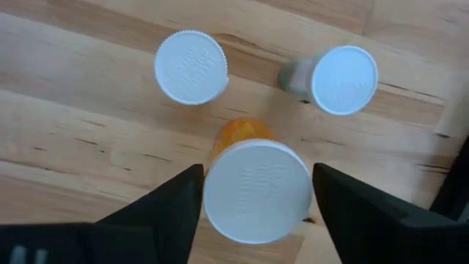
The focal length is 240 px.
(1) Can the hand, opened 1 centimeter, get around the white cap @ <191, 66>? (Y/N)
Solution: N
